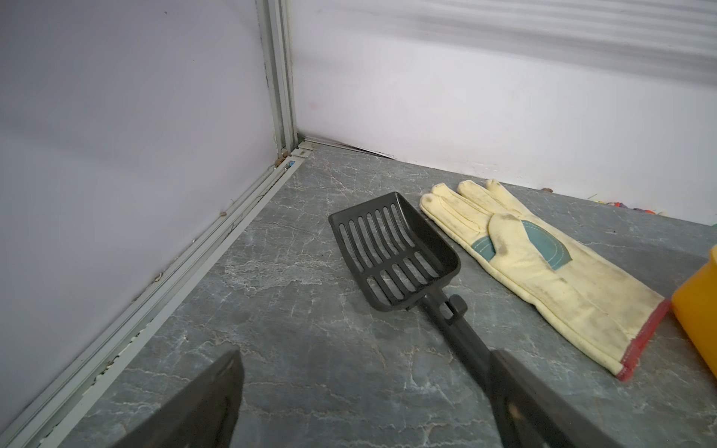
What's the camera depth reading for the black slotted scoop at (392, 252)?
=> 276 millimetres
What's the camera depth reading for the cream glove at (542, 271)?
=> 255 millimetres
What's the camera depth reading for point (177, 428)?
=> 65 millimetres
